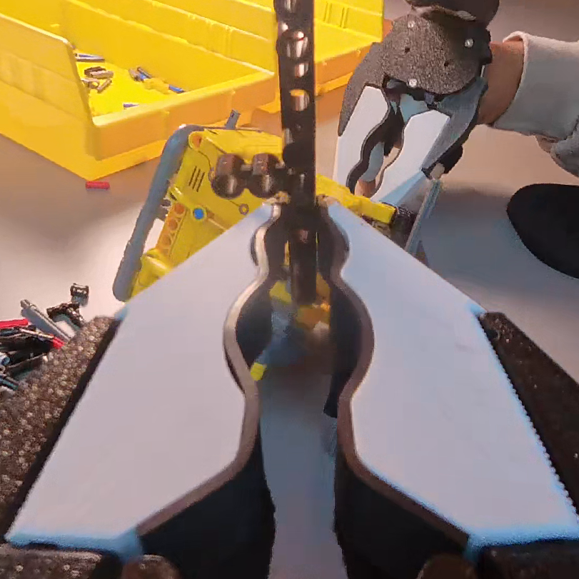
Judge whether the long black holed beam at [295, 55] lies more than 6 centimeters away from the camera. Write 1 for yes and 0 for no.
Answer:
1
Which sits in front relative to the camera, the point at [138, 240] or the point at [242, 68]?
Answer:
the point at [138, 240]
If I drew a straight line from the point at [130, 202] to the long black holed beam at [295, 55], how long would it be in centimetres?
Answer:
31.3 centimeters
From where this photo was taken, how far away is the point at [130, 202] in centimetres?
Answer:
40.5 centimeters
